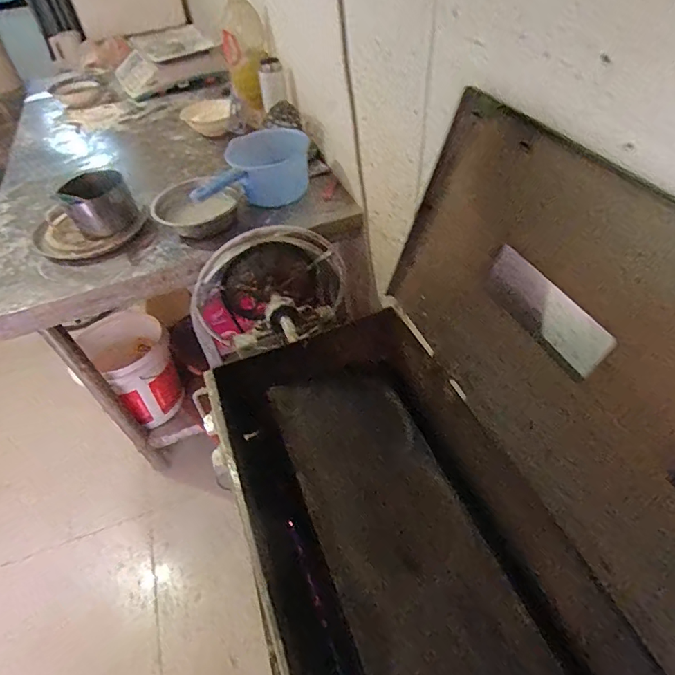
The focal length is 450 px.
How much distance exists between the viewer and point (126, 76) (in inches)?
71.21

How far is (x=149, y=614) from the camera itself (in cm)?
120.7

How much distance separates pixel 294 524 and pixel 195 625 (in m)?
0.742

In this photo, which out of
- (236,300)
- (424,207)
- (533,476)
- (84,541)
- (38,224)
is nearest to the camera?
(533,476)

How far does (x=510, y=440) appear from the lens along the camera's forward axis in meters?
0.500

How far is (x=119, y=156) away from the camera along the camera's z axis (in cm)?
146.1

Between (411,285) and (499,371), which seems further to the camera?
(411,285)

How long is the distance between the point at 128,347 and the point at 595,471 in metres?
1.422

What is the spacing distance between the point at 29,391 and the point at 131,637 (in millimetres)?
1121

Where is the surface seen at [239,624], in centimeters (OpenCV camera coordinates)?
(-25.1, 73.4, 116.1)

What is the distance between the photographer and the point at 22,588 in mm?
1290

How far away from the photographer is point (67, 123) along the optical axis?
59.16 inches

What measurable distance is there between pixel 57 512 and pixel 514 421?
59.89 inches

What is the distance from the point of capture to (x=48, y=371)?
1.839 metres

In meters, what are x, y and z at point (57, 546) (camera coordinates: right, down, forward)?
(-0.844, 0.627, 1.364)

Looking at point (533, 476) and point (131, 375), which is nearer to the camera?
point (533, 476)

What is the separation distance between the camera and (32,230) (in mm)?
1067

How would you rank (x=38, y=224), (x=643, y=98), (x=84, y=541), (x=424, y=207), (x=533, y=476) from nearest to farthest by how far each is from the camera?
(x=643, y=98) → (x=533, y=476) → (x=424, y=207) → (x=38, y=224) → (x=84, y=541)

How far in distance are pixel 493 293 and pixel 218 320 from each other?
1.074m

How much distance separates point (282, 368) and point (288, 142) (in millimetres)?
588

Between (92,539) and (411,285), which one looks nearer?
(411,285)

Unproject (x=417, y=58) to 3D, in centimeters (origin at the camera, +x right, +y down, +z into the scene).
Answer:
(10.8, -37.6, 61.1)

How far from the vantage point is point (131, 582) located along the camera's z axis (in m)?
1.261
